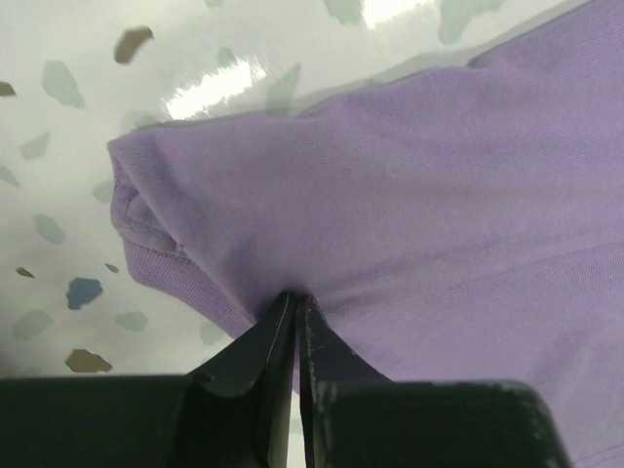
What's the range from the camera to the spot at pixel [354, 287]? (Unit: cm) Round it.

15

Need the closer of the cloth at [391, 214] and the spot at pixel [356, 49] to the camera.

spot at pixel [356, 49]

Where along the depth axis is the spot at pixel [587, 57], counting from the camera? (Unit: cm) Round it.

11

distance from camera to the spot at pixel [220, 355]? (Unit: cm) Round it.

9

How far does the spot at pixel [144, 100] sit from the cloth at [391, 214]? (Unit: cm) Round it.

9

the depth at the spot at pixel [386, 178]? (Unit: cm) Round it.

12

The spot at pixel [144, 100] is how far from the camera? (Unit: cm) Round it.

12

